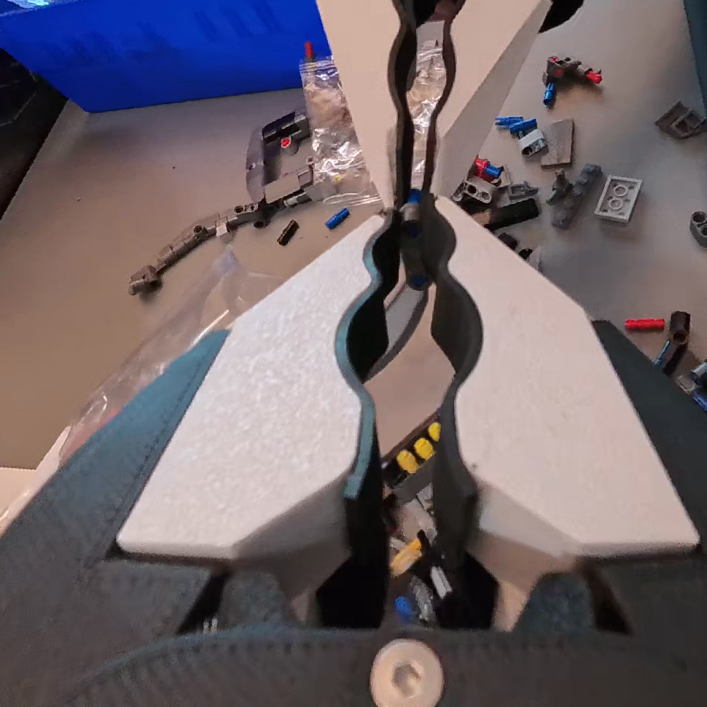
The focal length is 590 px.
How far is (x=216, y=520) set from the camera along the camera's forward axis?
71 millimetres

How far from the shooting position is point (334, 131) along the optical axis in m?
0.330

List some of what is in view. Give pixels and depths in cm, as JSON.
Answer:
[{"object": "worktop", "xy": [30, 299], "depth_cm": 42.3}]

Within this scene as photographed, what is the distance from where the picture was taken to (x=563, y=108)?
0.306 meters

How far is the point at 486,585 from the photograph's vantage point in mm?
216

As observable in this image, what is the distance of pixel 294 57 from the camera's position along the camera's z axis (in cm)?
37.4

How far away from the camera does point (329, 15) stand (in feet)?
0.466
